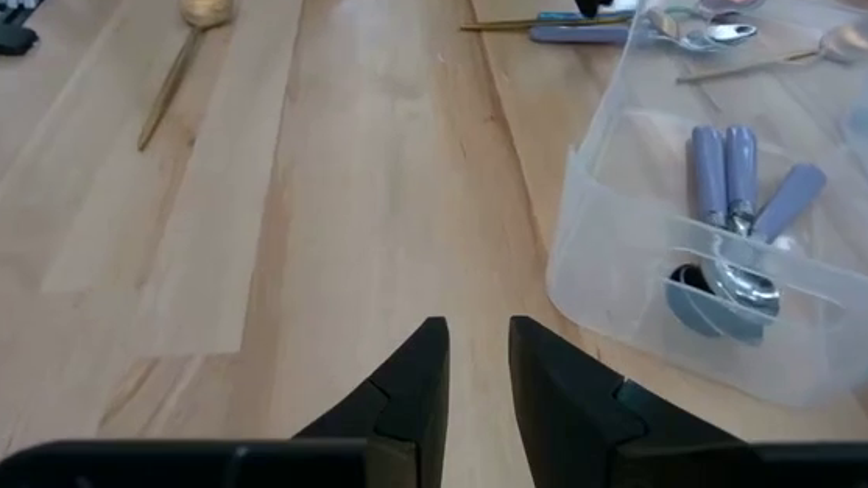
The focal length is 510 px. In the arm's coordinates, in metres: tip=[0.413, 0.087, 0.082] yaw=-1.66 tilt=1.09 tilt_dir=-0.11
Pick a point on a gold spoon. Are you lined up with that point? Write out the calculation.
Gold spoon: at (208, 0)
Where the gripper would land, going straight down: (457, 476)
Gap right in the image ≈ -0.177 m
Gap up in the image ≈ 0.319 m
Image right, in the arm's axes = (cos(yaw), sin(yaw)) = (cos(-1.66), sin(-1.66)) = (-0.089, -0.996)
Image up, in the arm's axes = (-sin(yaw), cos(yaw)) = (0.996, -0.089)
Move = gap right × image right + gap up × image up = -0.177 × (-0.089, -0.996) + 0.319 × (0.996, -0.089) = (0.333, 0.148) m
Target = tip + move = (0.413, 0.087) + (0.333, 0.148) = (0.746, 0.235) m
Distance to move = √(0.333² + 0.148²) = 0.364 m
Lined up (within 0.02 m)? 0.364 ≥ 0.02, so no
